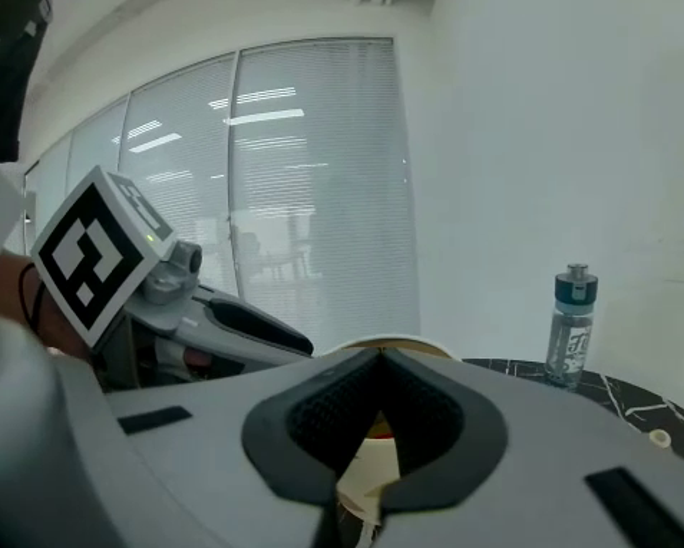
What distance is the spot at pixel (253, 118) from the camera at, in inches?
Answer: I'd estimate 45.3 in.
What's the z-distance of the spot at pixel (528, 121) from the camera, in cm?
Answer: Maybe 43.1 cm.
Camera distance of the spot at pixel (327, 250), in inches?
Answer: Somewhere near 50.5 in.
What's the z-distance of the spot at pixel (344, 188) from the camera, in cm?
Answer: Roughly 120.0 cm from the viewpoint.
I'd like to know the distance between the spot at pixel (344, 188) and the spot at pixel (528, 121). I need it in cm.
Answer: It comes to 96.8 cm.
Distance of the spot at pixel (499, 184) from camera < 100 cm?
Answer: Yep.
